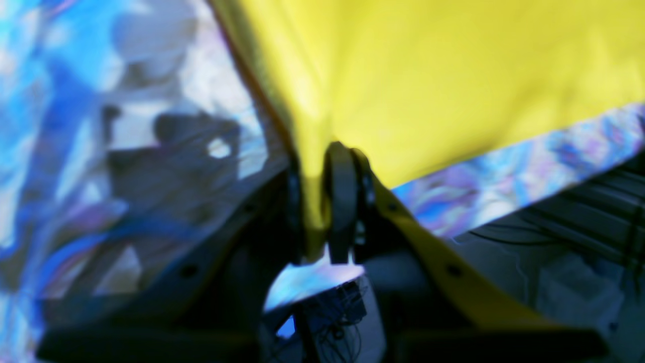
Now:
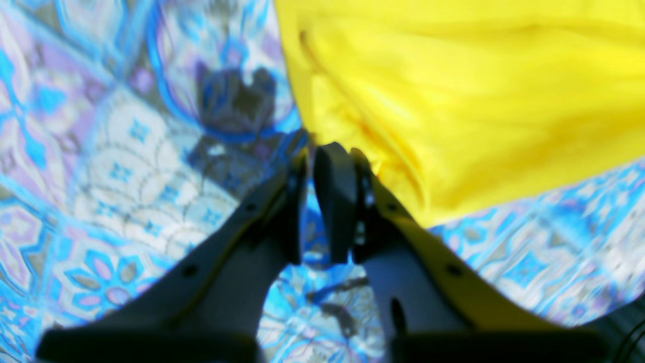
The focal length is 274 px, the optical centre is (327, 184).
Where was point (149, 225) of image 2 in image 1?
out of view
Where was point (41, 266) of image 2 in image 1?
out of view
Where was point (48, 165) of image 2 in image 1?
out of view
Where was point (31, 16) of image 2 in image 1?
out of view
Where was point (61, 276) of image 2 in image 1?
out of view
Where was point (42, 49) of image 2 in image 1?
out of view
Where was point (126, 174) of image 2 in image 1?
out of view
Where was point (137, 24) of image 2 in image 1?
out of view
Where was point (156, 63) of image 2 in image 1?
out of view
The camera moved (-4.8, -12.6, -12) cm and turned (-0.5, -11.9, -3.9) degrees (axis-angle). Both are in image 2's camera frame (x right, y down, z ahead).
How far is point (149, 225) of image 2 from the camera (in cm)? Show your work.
Match in image 1: out of view, so can't triangulate
Depth ≈ 18.0 cm
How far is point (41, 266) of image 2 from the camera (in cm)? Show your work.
Match in image 1: out of view, so can't triangulate
Depth ≈ 18.3 cm
